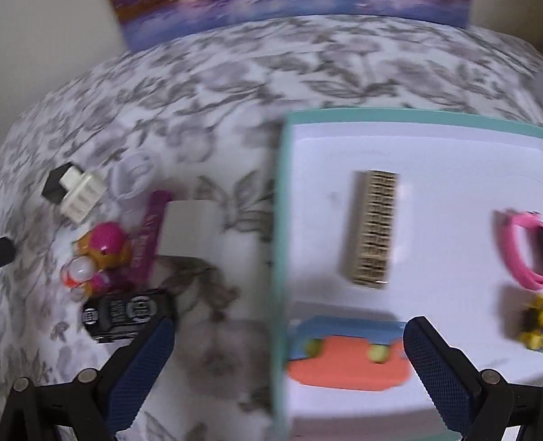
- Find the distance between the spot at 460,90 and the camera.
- 22.7 centimetres.
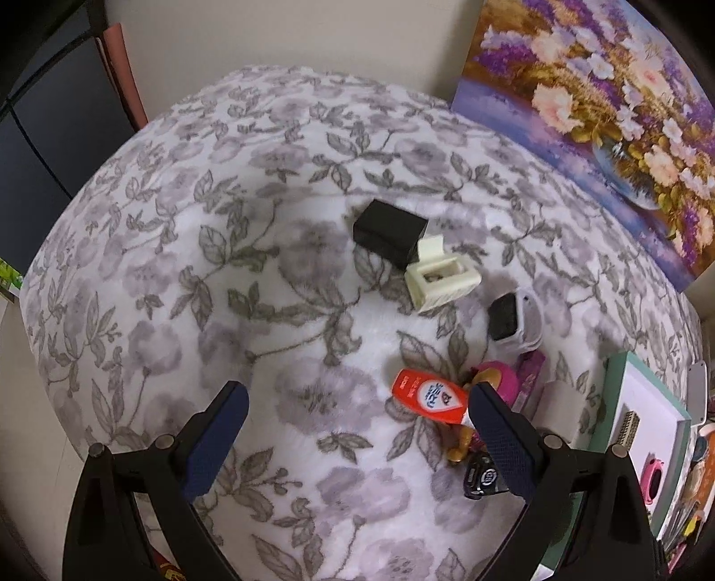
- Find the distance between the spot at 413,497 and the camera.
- 16.1 centimetres.
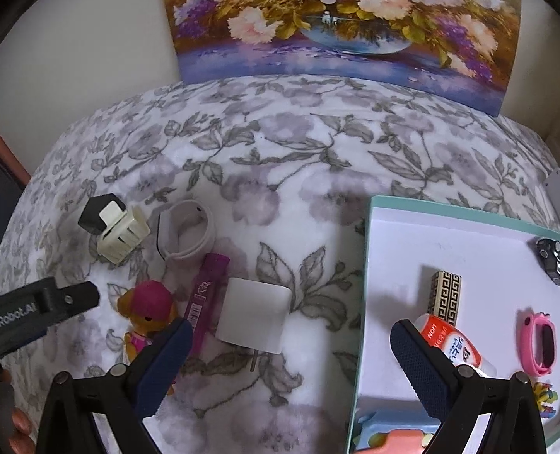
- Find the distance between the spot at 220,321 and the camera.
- 13.7 centimetres.
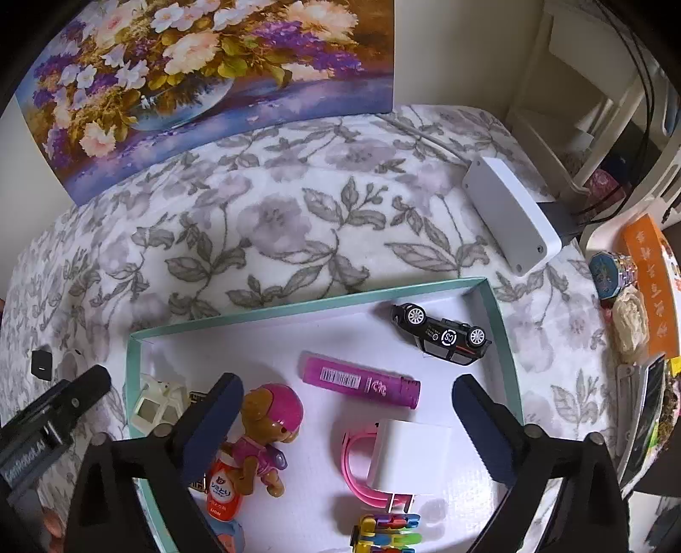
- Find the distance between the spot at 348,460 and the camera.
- 15.1 centimetres.
